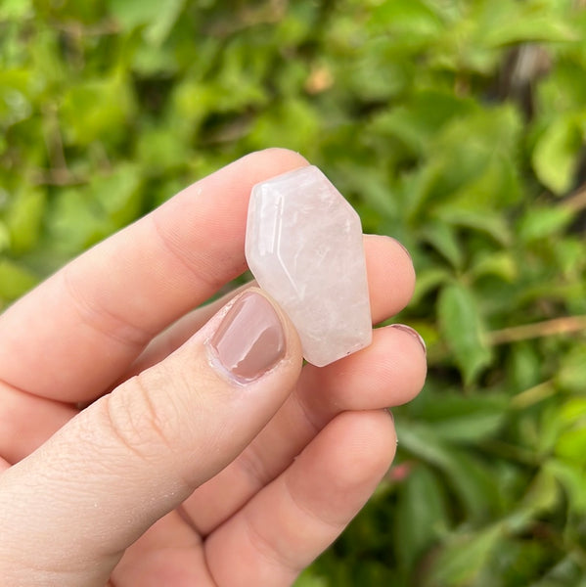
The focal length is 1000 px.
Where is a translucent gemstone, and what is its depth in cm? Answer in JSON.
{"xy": [312, 262], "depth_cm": 15.6}
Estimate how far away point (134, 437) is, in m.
0.14
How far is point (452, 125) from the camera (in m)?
0.21
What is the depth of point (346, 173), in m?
0.22
